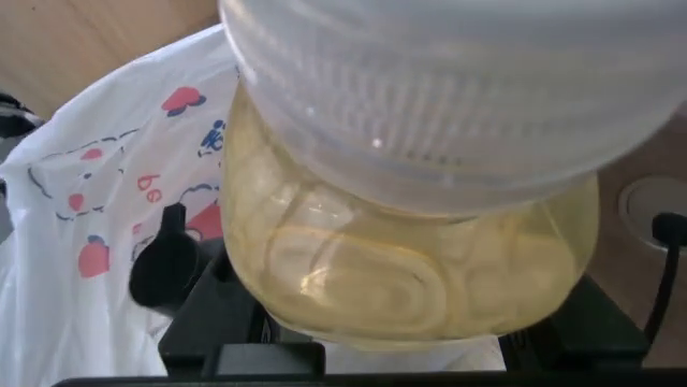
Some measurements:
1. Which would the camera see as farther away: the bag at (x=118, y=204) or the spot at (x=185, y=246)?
the bag at (x=118, y=204)
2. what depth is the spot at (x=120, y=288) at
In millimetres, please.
243 millimeters
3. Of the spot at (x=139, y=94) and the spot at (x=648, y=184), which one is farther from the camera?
the spot at (x=648, y=184)
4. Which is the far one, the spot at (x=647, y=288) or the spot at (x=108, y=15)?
the spot at (x=108, y=15)
